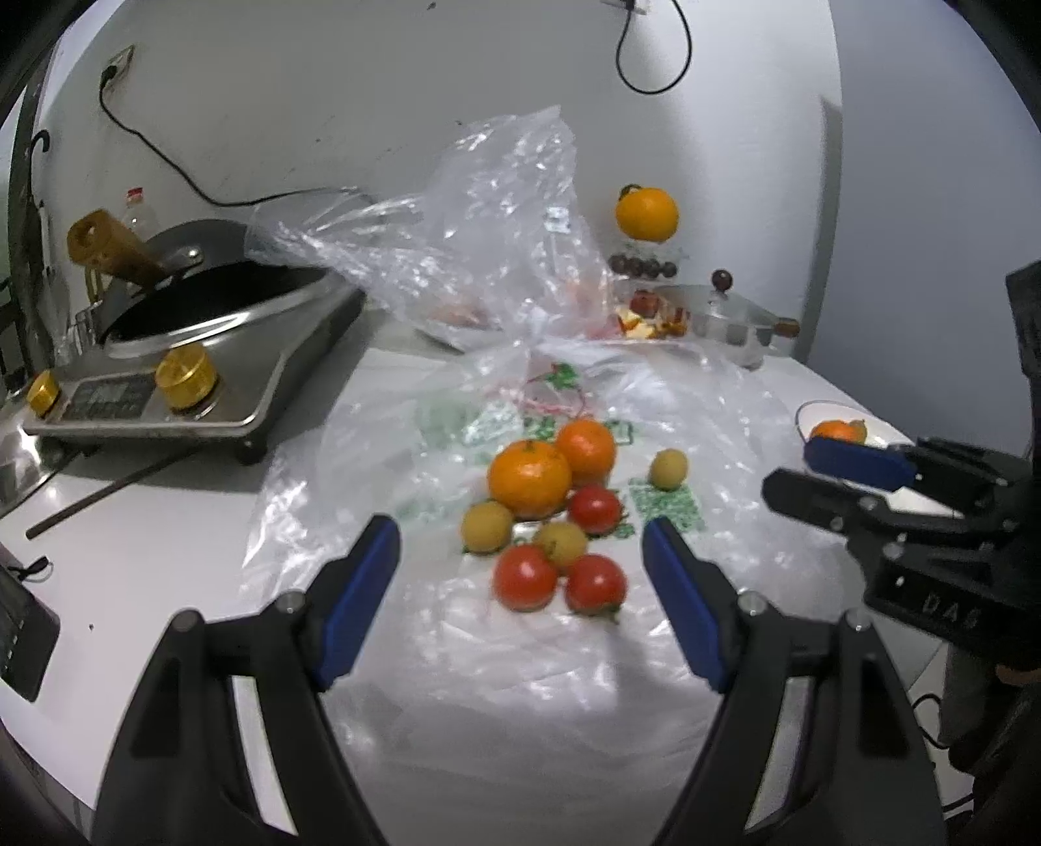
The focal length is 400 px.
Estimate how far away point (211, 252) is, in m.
0.300
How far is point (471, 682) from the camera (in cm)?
12.9
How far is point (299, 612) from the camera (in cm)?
6.7
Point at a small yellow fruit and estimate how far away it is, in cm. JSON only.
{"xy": [561, 541], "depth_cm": 17.3}
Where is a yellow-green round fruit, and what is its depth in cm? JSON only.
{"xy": [486, 530], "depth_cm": 18.2}
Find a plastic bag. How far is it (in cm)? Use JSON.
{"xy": [489, 256], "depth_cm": 33.4}
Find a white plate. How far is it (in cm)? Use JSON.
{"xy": [811, 412], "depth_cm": 28.5}
